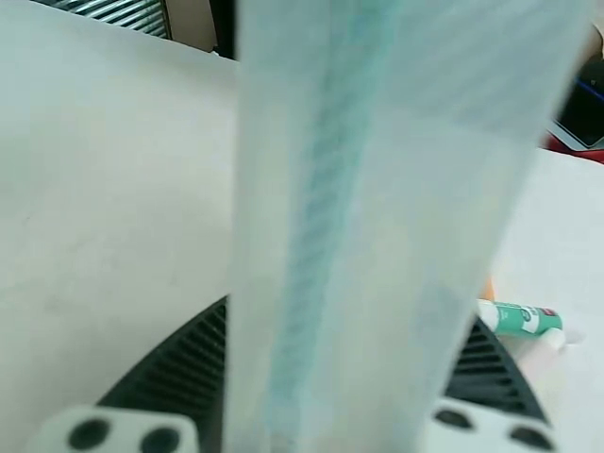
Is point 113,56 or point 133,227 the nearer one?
point 133,227

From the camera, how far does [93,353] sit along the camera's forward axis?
229 mm

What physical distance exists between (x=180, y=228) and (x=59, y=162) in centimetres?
11.6

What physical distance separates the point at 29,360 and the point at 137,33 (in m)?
0.390

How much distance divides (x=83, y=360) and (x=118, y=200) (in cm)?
12.1

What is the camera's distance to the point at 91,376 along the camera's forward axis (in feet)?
0.725

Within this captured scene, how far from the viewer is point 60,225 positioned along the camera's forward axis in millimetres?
285

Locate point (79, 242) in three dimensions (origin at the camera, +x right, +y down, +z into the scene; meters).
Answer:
(-0.150, 0.010, 0.277)

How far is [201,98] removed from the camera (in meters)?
0.408

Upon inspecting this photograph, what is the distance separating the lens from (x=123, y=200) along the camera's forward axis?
307 millimetres

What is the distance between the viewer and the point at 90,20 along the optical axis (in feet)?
1.600

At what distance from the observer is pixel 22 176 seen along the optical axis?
12.19 inches

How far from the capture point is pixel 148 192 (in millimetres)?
316

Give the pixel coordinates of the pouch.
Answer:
[377,189]

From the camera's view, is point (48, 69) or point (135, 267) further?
point (48, 69)

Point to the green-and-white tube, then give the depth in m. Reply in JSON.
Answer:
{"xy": [521, 318], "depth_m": 0.241}

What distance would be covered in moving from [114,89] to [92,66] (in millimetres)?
48

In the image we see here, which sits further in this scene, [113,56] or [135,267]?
[113,56]

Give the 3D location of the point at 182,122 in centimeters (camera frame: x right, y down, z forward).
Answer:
(-11.4, -9.3, 37.9)
